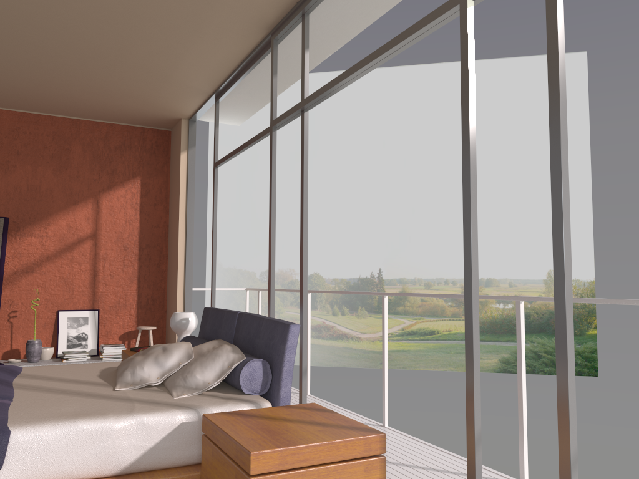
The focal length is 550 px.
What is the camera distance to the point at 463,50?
2.39 meters

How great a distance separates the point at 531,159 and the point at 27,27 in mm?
20752

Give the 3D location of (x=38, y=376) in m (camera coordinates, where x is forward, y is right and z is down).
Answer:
(3.42, -1.74, 0.85)

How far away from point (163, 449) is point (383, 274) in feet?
68.2

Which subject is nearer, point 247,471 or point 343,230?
point 247,471

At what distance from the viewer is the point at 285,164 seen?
24.3 metres

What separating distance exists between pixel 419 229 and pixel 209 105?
17.5 meters

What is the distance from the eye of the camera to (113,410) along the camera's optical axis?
2.52 metres

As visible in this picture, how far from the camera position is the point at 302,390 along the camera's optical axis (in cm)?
377

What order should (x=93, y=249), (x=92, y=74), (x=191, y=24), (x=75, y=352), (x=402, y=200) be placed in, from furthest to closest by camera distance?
(x=402, y=200) > (x=93, y=249) > (x=75, y=352) > (x=92, y=74) > (x=191, y=24)

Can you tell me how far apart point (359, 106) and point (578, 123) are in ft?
28.7

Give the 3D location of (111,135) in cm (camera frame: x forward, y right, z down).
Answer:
(693, -261, -131)

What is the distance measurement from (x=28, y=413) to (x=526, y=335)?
21.5 m

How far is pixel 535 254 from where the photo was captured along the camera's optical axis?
21736 mm

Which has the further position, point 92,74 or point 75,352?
point 75,352

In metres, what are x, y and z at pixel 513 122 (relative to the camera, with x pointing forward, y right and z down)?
(22.31, 7.81, -4.72)

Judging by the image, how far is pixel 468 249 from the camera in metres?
2.31

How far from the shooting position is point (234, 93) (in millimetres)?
5900

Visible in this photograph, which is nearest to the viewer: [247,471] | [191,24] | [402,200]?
[247,471]

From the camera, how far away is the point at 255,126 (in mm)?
24717

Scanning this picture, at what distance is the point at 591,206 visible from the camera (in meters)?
21.4

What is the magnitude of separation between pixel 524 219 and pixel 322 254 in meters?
8.27

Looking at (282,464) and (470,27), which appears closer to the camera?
(282,464)
